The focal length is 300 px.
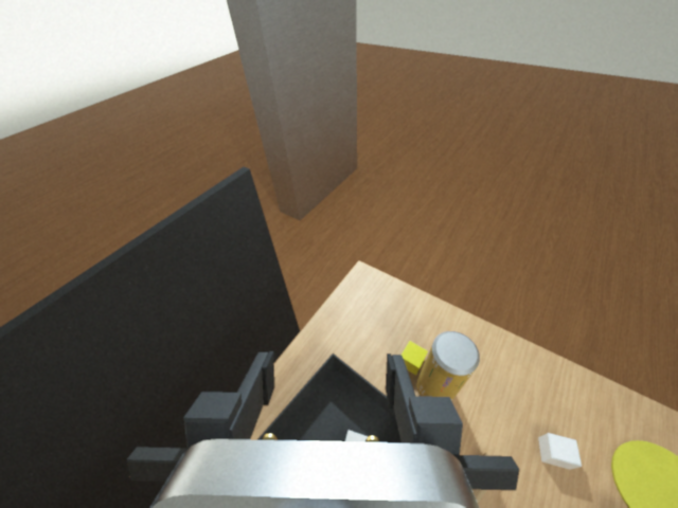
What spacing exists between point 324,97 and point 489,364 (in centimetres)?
164.6

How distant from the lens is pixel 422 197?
6.838 feet

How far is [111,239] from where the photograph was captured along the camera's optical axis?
1.96 metres

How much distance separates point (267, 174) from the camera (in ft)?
7.78

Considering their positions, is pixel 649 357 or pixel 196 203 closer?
pixel 196 203

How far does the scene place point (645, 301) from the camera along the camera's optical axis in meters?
1.47

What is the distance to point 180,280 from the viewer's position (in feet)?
2.03

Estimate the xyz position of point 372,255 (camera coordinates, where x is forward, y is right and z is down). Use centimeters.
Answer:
(175.5, 19.4, 0.9)

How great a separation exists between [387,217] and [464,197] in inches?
22.44

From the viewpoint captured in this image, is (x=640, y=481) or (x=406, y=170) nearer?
(x=640, y=481)

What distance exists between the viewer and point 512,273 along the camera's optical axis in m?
1.62

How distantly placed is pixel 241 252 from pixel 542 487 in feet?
2.21

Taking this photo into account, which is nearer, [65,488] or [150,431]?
[65,488]

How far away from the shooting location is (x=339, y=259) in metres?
1.75

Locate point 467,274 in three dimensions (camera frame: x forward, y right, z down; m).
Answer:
(1.630, 0.693, 0.111)

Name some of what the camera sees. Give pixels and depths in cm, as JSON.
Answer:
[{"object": "coaster", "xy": [645, 475], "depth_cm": 36.5}, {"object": "can", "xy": [448, 365], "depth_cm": 33.6}, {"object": "bin", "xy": [336, 409], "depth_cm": 43.3}, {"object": "block", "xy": [413, 357], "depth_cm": 45.0}]

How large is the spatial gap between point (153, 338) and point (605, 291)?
6.354 feet

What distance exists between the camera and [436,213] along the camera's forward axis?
77.50 inches
